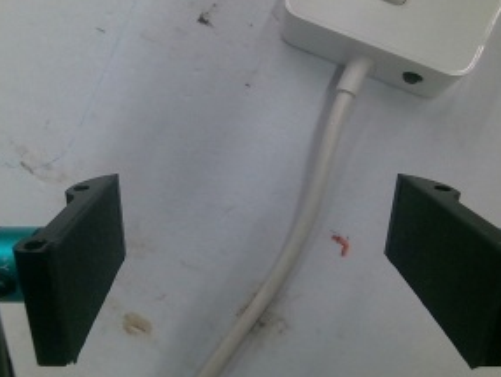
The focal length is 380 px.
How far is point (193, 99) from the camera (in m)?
0.200
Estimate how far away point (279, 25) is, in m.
0.196
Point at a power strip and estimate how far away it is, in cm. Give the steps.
Location: (414, 25)
Endpoints: (288, 40), (486, 40)
Size in pixels = 486 − 288 = 198 px
Actual size ≈ 8.4 cm
Depth = focal length × actual size ÷ size in pixels = 380 × 8.4 ÷ 198 = 16.1 cm
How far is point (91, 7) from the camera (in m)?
0.210
